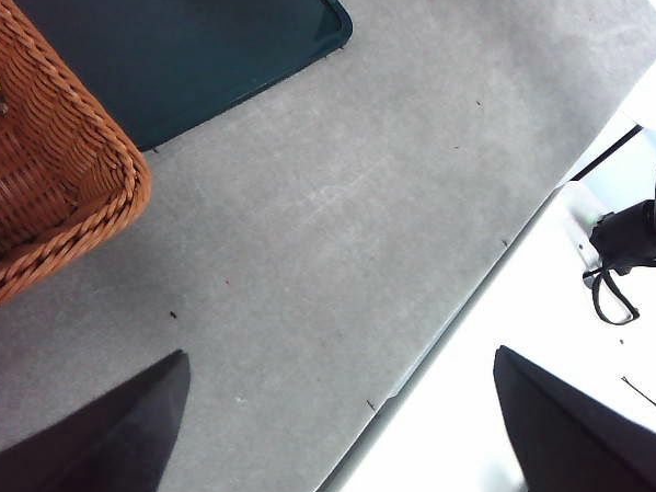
What's the depth to the spot at 309,11 (centimeters)? No need to be exact. Number only.
47
Camera-to-spot at 205,282 range (centimeters)? No need to be exact. Number only.
35
How far is the spot at 504,155 from me, looking through this camera (centimeters)? No need to be exact. Number only.
53
